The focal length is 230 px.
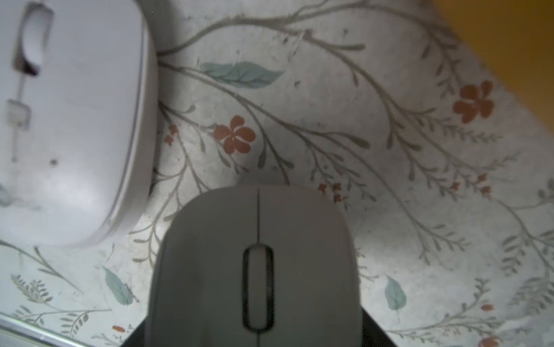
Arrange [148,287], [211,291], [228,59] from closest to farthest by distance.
1. [211,291]
2. [228,59]
3. [148,287]

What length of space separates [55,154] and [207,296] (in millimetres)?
58

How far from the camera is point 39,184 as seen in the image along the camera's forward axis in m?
0.06

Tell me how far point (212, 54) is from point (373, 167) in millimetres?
75

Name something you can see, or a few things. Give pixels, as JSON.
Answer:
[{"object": "pale grey mouse", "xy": [256, 282]}]

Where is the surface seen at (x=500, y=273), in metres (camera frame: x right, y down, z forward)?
(0.109, 0.046, 0.121)

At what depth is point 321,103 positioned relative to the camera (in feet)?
0.29

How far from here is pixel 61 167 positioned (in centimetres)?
6.3

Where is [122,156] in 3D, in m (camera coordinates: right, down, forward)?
(-0.048, -0.005, 0.067)

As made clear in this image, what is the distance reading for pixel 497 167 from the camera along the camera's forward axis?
0.316 feet

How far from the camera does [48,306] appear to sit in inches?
5.27

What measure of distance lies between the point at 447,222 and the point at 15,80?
0.528 feet

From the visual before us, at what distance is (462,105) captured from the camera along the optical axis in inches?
3.45

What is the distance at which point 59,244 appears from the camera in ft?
0.24

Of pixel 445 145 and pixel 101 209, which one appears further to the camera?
pixel 445 145

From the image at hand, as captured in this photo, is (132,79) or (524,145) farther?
(524,145)

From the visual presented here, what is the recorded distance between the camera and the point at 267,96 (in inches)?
3.46

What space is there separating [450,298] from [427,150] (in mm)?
87
